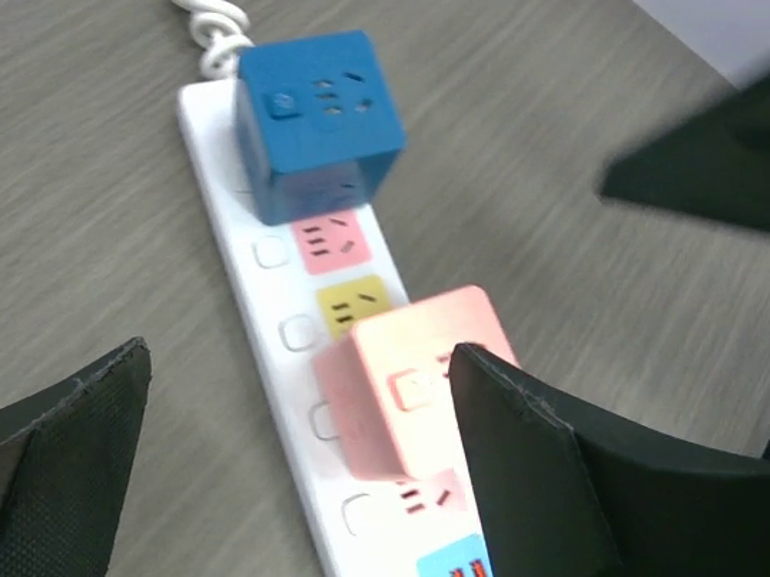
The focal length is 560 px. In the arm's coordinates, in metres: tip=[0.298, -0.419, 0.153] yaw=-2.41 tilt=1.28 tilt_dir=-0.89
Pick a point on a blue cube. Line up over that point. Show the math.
Blue cube: pixel (321, 135)
Going straight down, the gripper lands at: (257, 428)
Error right in the picture ≈ 0.014 m
Error up in the picture ≈ 0.102 m
Picture right, in the arm's axes = (cos(yaw), sin(yaw)) = (cos(-2.41), sin(-2.41)) = (-0.744, -0.668)
Picture up, in the arm's axes = (-sin(yaw), cos(yaw)) = (0.668, -0.744)
Move = error right × picture right + error up × picture up = 0.014 × (-0.744, -0.668) + 0.102 × (0.668, -0.744) = (0.058, -0.085) m
Target = tip + move = (0.298, -0.419) + (0.058, -0.085) = (0.356, -0.504) m
Length of the move = √(0.058² + (-0.085)²) = 0.103 m
Lined up to begin with (within 0.02 m)? 0.103 ≥ 0.02, so no
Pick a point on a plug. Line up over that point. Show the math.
Plug: pixel (381, 374)
Going straight down, the gripper lands at: (257, 428)
Error right in the picture ≈ 0.036 m
Error up in the picture ≈ 0.007 m
Picture right, in the arm's axes = (cos(yaw), sin(yaw)) = (cos(-2.41), sin(-2.41)) = (-0.744, -0.668)
Picture up, in the arm's axes = (-sin(yaw), cos(yaw)) = (0.668, -0.744)
Move = error right × picture right + error up × picture up = 0.036 × (-0.744, -0.668) + 0.007 × (0.668, -0.744) = (-0.022, -0.029) m
Target = tip + move = (0.298, -0.419) + (-0.022, -0.029) = (0.276, -0.448) m
Length of the move = √((-0.022)² + (-0.029)²) = 0.036 m
Lined up to begin with (within 0.02 m)? 0.036 ≥ 0.02, so no
